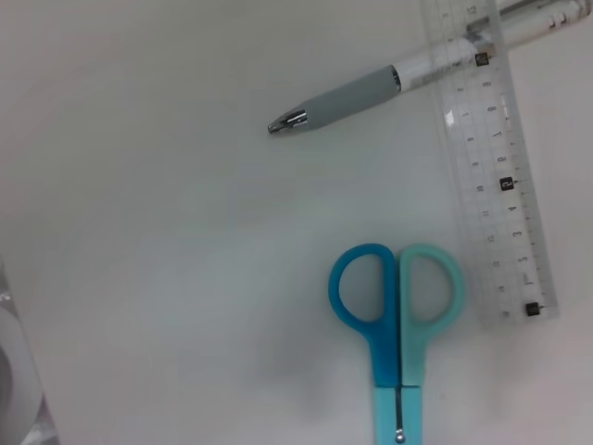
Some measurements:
What depth does the camera see the spot at 183,239 at? Report lengths in millimetres. Number only.
228
Estimate the camera's range to the spot at 79,114. Report lengths in millimetres. Number only.
235
Tell me the distance from the camera to the spot at 327,239. Report lengths in millimetres. Number only.
226
At what distance from the camera does the spot at 402,429 appear? Report lengths in millimetres. Number only.
212
depth from camera for the spot at 112,240
Report lengths in millimetres. Number only.
229
If I drew a straight line from the spot at 327,239 to the spot at 402,429, how long would it be? Report lengths in millimetres. Number only.
77
What is the depth value of the spot at 510,367? Report lengths in millimetres. Number only.
219
